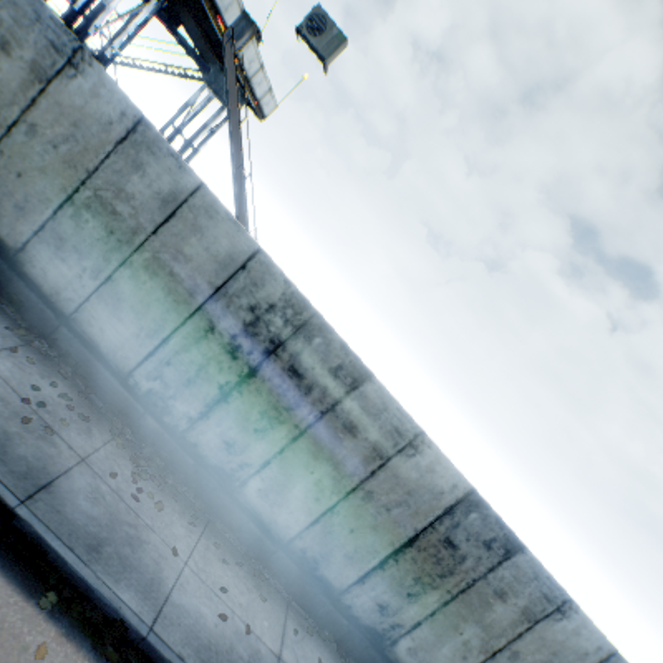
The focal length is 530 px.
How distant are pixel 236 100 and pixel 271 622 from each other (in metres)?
16.1

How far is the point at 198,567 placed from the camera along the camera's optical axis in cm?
688

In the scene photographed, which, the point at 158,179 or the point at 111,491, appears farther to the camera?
the point at 158,179

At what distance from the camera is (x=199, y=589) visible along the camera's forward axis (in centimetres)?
656

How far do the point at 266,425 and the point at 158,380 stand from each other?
1799mm

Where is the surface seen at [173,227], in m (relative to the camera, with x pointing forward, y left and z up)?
(7.84, 2.33, 1.47)

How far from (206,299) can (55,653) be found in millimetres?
4885

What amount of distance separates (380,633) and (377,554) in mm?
1436

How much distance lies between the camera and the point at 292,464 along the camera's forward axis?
8.14m

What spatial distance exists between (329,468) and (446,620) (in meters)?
3.25

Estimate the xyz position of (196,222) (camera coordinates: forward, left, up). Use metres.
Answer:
(7.83, 1.98, 1.53)

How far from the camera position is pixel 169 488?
780cm

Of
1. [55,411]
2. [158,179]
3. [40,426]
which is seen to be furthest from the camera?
[158,179]

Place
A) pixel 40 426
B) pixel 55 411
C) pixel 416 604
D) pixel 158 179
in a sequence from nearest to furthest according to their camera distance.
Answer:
pixel 40 426
pixel 55 411
pixel 158 179
pixel 416 604

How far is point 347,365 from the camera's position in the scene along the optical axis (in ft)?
26.2

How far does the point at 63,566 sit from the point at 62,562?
0.04m

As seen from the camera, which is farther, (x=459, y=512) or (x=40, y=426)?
(x=459, y=512)

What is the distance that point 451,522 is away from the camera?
26.9ft

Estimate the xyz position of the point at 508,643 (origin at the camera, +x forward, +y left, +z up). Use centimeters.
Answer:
(837, -289, -517)

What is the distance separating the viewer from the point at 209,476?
8.13m

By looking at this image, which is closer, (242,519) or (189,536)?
(189,536)

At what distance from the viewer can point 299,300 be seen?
7912 mm

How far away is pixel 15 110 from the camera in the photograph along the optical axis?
25.3 ft
